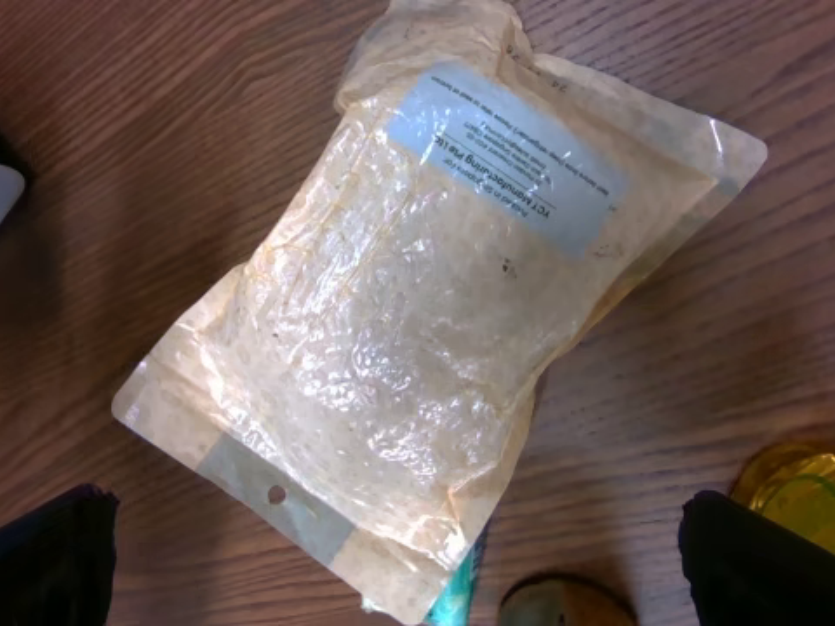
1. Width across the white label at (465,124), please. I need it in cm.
3.1 centimeters
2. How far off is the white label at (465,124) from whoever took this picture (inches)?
About 7.2 inches.
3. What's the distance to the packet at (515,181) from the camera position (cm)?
18.7 centimeters, roughly.
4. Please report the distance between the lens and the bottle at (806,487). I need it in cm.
19.5 centimeters, roughly.
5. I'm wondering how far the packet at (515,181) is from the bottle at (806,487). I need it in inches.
Around 5.8 inches.
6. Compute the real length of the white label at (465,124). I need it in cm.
7.6 centimeters.
